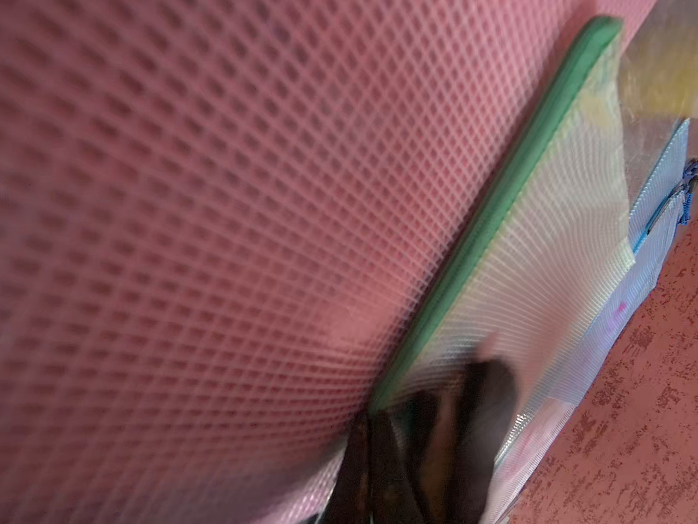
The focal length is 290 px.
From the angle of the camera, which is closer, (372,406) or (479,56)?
(479,56)

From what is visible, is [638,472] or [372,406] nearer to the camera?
[372,406]

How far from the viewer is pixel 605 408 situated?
568mm

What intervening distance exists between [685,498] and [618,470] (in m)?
0.09

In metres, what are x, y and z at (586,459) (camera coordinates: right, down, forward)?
(0.493, 0.382, 0.568)

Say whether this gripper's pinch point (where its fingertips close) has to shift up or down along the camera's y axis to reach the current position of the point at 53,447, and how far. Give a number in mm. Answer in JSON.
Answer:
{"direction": "up", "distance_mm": 23}

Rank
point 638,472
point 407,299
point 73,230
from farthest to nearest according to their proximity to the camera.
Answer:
1. point 638,472
2. point 407,299
3. point 73,230

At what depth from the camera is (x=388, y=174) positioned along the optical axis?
0.06m

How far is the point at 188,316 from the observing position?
0.05 meters

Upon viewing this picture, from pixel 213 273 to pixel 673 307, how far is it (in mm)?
834

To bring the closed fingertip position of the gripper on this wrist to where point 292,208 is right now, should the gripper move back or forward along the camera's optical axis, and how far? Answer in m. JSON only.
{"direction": "back", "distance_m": 0.042}

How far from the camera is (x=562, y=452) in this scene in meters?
0.60

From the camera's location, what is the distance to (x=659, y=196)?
0.24m

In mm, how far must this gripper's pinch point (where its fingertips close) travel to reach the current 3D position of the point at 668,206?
384

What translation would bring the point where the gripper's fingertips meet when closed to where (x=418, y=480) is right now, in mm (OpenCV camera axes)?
(16, 18, 1)

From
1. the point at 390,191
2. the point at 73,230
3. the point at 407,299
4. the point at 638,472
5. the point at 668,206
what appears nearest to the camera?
the point at 73,230

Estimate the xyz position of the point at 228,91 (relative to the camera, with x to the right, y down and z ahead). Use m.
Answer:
(-0.017, -0.023, 0.043)

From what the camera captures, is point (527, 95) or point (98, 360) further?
point (527, 95)

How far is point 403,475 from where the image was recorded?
0.07 meters

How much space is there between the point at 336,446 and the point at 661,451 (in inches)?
30.00

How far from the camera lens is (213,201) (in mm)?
47

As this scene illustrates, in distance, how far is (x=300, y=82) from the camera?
1.80 inches

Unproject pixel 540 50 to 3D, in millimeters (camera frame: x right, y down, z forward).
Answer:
(47, -48, 67)

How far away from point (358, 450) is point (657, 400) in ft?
2.52

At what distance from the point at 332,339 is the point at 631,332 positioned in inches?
30.87

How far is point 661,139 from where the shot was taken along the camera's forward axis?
158 mm

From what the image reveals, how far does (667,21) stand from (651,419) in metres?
0.73
